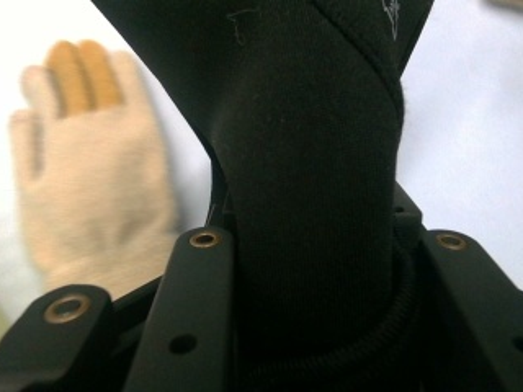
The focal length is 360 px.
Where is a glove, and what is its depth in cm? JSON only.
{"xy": [97, 208], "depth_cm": 18.1}
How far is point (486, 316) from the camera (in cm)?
5.7
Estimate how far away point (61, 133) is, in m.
0.196
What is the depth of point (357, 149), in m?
0.071
